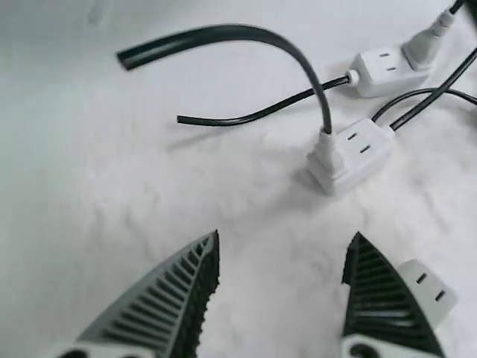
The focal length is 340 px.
The Euclidean distance from the plug at [345, 156] to the outlet at [380, 71] measures 7.2 centimeters.
The estimated width of the plug at [345, 156] is 3.2 centimeters.
From one end to the other, the plug at [345, 156] is roughly 5.0 centimeters.
The camera sees the plug at [345, 156] at a depth of 20.2 centimeters.
